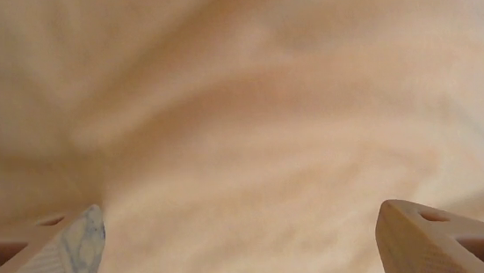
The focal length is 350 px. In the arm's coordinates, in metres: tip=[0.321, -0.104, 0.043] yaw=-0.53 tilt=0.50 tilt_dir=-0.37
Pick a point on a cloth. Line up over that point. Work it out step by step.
Cloth: pixel (237, 63)
Going straight down, the gripper lands at: (191, 159)
Gap right in the image: about 0.019 m
Gap up in the image: about 0.032 m
Image right, in the arm's axes = (cos(yaw), sin(yaw)) = (cos(-0.53), sin(-0.53)) = (0.863, -0.506)
Image up, in the arm's axes = (-sin(yaw), cos(yaw)) = (0.506, 0.863)
Move = gap right * image right + gap up * image up = 0.019 * (0.863, -0.506) + 0.032 * (0.506, 0.863) = (0.033, 0.018) m
New position = tip + move = (0.321, -0.104) + (0.033, 0.018) = (0.354, -0.086) m
Length of the move = sqrt(0.033^2 + 0.018^2) = 0.038 m
Already lined up (within 0.02 m)? 0.038 >= 0.02, so no
